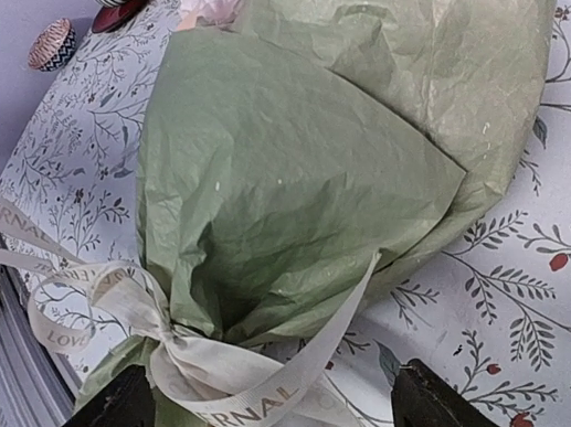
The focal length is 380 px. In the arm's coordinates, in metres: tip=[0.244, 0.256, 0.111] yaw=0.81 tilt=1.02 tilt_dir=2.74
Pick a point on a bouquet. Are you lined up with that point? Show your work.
Bouquet: at (340, 116)
Spot straight below the gripper: (371, 374)
Offset right in the image ≈ 0.021 m, ignoring height (the point only appears left of the landing spot because of the viewpoint)
Offset up in the image ≈ 0.099 m
Image right, in the arm's axes = (cos(yaw), sin(yaw)) = (cos(0.81), sin(0.81)) = (0.689, 0.724)
Image up, in the arm's axes = (-sin(yaw), cos(yaw)) = (-0.724, 0.689)
Move = offset right × image right + offset up × image up = 0.021 × (0.689, 0.724) + 0.099 × (-0.724, 0.689) = (-0.057, 0.083) m
Goal = tip + move = (0.244, 0.256) + (-0.057, 0.083) = (0.187, 0.339) m
Distance to move = √((-0.057)² + 0.083²) = 0.101 m
Lined up (within 0.02 m)? 0.101 ≥ 0.02, so no
